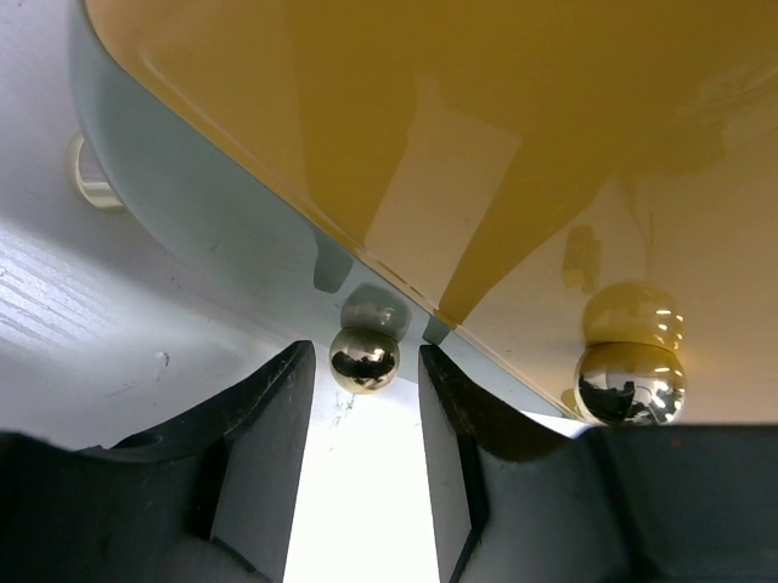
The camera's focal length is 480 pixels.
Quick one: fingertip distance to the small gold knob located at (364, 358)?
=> roughly 0.7 cm
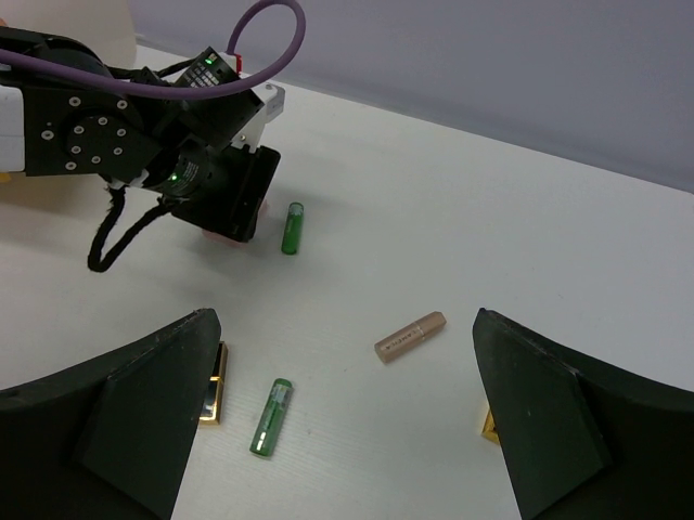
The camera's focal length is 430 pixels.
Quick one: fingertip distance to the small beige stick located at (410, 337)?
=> roughly 29.9 cm
